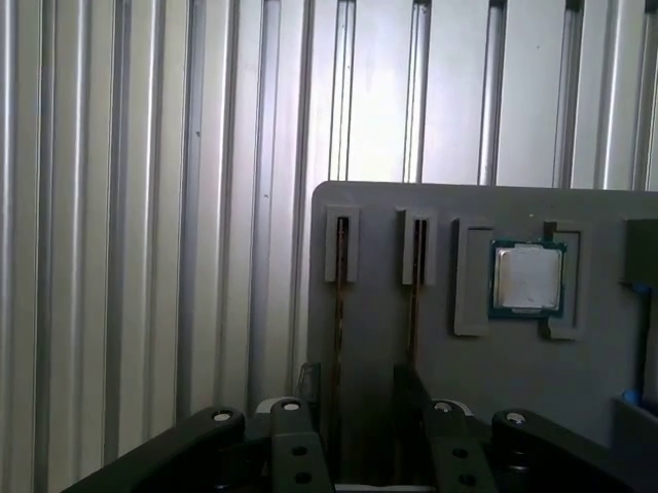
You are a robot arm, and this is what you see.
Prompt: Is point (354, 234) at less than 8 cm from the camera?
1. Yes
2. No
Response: 2.

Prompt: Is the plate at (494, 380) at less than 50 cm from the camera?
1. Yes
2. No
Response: 1.

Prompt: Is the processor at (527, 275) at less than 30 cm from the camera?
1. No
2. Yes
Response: 2.

